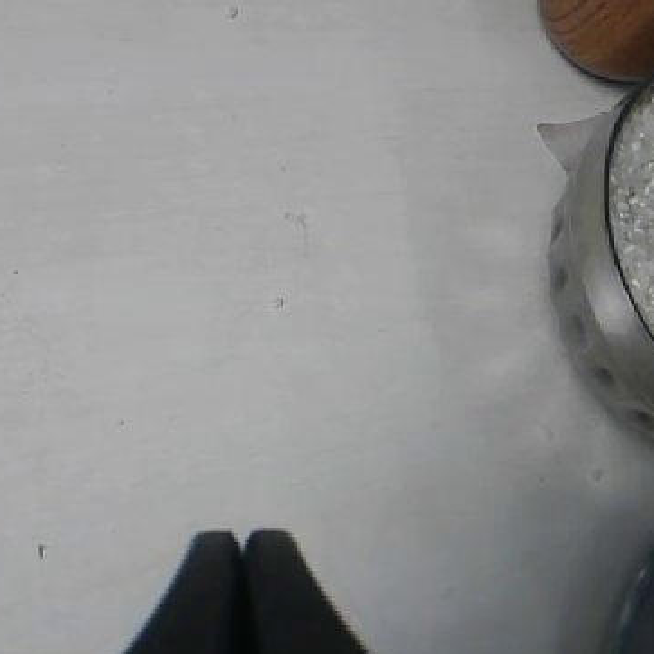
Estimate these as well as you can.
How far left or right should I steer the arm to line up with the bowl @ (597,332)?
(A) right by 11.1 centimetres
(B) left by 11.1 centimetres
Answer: A
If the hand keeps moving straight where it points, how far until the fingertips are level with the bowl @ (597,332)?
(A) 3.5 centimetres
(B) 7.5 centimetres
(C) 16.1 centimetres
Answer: C
